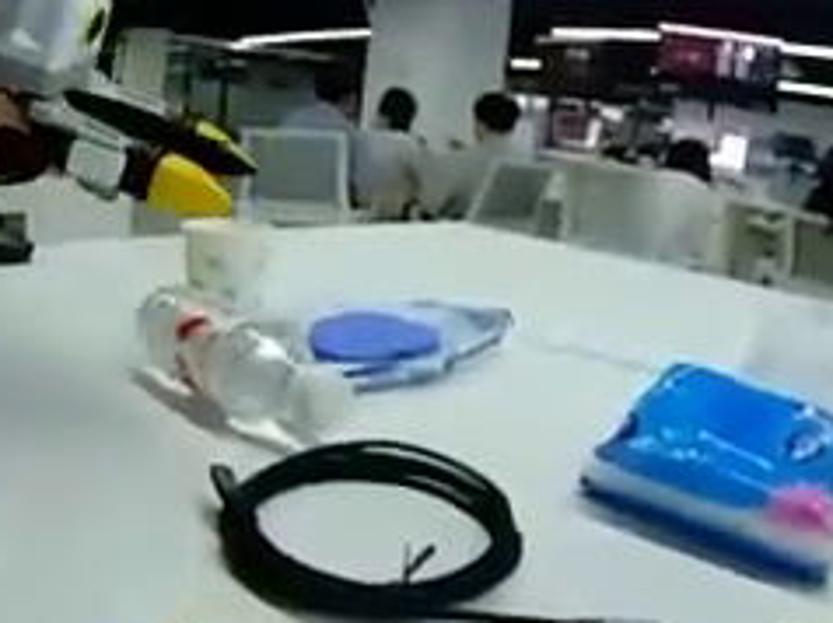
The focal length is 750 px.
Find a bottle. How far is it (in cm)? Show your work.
Pixel: (208, 351)
Opposite edges: (214, 399), (262, 326)
Size in the image = √((262 − 214)² + (399 − 326)²) = 87 px
Physical size ≈ 4.9 cm
Distance = focal length × physical size ÷ size in the image = 750 × 4.9 ÷ 87 = 42.2 cm
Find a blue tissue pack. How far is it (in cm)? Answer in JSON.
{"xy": [736, 467], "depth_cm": 32.7}
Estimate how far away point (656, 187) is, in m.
2.746
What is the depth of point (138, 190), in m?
0.390
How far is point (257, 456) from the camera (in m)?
0.374
